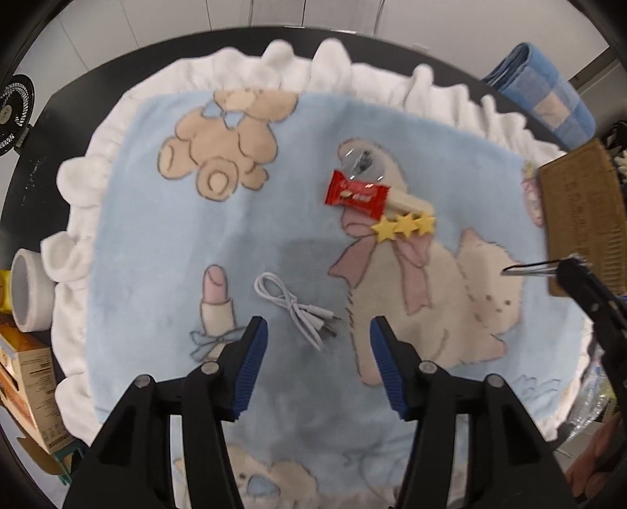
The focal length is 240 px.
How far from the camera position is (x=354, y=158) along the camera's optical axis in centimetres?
19.8

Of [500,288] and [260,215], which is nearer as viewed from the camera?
[260,215]

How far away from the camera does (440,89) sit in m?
0.23

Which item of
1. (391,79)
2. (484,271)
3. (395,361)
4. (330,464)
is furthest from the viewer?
(391,79)

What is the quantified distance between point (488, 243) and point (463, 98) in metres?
0.20

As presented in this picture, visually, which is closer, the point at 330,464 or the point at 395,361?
the point at 395,361

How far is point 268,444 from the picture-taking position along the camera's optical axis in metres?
0.15

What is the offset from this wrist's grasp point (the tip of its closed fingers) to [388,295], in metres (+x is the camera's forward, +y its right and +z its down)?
(0.056, 0.057, -0.005)

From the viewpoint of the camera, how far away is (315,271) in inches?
7.14

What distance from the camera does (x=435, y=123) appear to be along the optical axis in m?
0.22

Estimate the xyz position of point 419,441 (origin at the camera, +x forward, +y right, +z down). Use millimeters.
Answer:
(45, 26, 48)

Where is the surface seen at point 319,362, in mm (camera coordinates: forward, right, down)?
(172, 0, 79)

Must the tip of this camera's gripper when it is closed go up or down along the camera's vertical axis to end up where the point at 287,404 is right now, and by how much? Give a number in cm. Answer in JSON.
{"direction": "down", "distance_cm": 7.9}

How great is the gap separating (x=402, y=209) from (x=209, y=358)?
19.7cm

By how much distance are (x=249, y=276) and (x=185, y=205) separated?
0.08 metres

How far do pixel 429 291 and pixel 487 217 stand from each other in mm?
116

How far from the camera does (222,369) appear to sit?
2.86 inches

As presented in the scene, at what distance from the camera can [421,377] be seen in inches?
2.78

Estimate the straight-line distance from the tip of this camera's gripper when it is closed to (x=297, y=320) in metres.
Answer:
0.05

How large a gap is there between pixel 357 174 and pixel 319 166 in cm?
3.4

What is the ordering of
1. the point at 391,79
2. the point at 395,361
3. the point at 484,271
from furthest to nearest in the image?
the point at 391,79
the point at 484,271
the point at 395,361

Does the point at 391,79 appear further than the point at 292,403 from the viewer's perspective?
Yes

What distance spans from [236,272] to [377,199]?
4.86 inches

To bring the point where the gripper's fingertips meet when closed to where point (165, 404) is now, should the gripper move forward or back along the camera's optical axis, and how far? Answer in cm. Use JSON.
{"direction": "back", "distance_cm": 7.4}

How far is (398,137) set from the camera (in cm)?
20.8

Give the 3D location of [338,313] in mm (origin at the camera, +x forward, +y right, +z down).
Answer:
(180, 15, 41)

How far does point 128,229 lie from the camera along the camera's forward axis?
159 mm
